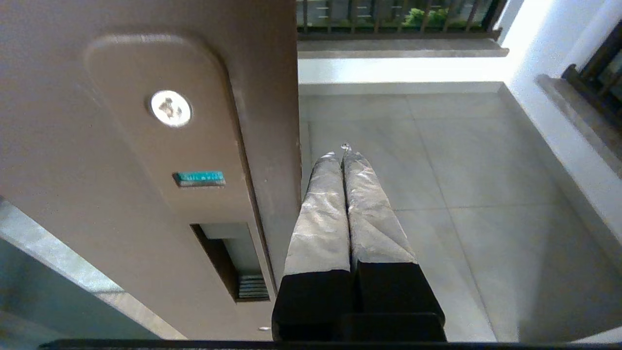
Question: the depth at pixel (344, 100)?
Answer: ~172.7 centimetres

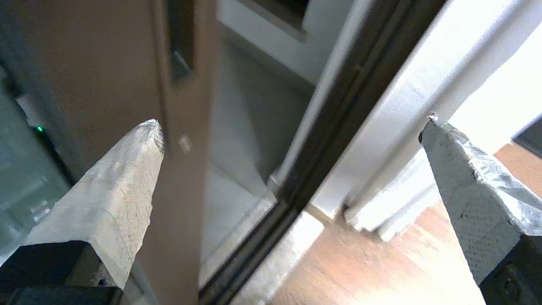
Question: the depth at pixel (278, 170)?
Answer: ~121.0 centimetres

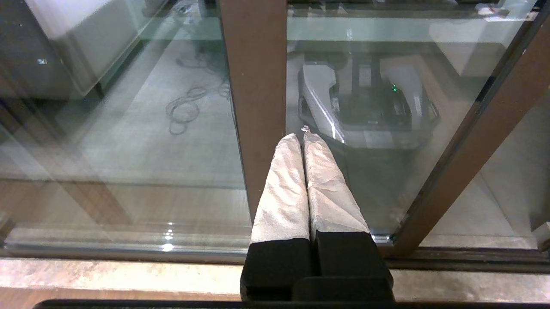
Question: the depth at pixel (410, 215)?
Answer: ~83.0 centimetres

